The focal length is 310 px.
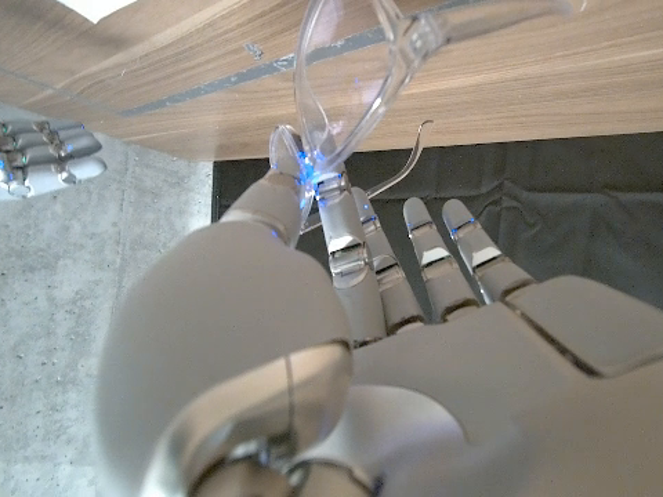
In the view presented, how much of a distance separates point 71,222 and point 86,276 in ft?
0.378

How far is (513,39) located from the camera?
239 millimetres

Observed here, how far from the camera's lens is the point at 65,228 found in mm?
751

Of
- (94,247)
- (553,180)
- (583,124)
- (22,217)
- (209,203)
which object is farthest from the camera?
(209,203)

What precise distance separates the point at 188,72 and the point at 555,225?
50.5cm

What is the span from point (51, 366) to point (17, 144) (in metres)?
0.640

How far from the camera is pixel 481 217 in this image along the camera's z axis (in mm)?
450

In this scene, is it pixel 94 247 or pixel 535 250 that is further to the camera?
pixel 94 247

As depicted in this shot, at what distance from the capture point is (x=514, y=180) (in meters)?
0.421

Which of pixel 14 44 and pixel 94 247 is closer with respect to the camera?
pixel 14 44

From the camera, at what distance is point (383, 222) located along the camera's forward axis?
1.854 feet

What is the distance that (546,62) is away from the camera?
0.841 ft

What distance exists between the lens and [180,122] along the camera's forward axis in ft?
1.971

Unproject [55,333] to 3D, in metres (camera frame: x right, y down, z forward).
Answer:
(-0.598, 0.173, 0.751)

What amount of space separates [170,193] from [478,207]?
80.5 cm

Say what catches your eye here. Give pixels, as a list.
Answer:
- glasses (346,83)

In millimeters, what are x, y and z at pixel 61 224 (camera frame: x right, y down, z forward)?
(-577, -46, 744)

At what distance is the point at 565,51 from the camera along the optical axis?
0.239m
